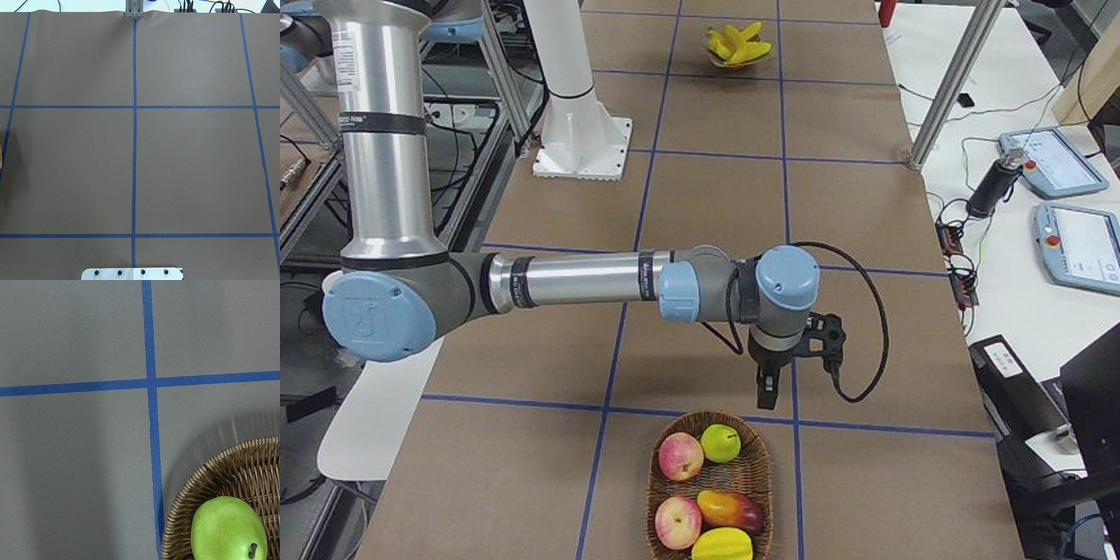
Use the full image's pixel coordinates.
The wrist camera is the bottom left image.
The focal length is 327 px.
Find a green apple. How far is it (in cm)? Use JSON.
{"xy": [227, 531], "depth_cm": 27.6}
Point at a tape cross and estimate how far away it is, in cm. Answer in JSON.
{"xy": [150, 382], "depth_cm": 35.3}
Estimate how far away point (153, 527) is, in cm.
35.2
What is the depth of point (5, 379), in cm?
35.3
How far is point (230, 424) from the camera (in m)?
0.35
